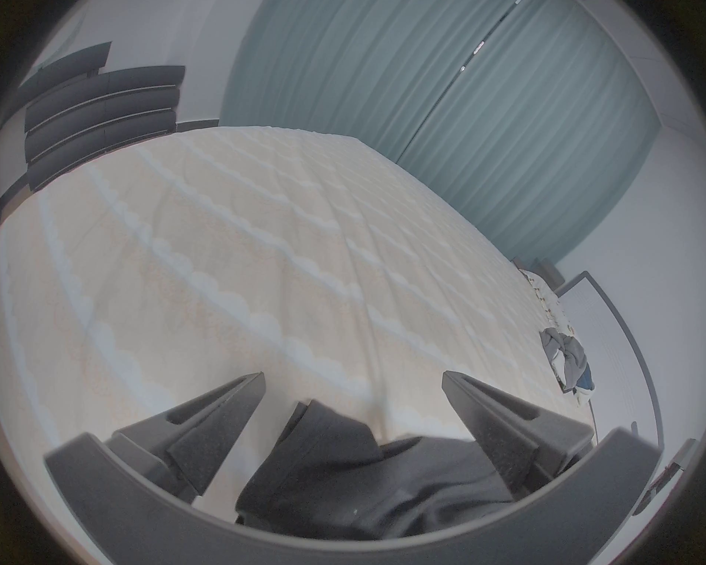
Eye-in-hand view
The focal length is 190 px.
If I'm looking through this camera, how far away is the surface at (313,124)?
1.202 m.
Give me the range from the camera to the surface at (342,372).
0.134 m.
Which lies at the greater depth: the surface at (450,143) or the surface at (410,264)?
The surface at (450,143).
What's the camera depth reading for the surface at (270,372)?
0.110 m.
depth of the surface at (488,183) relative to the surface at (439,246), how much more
0.727 m.
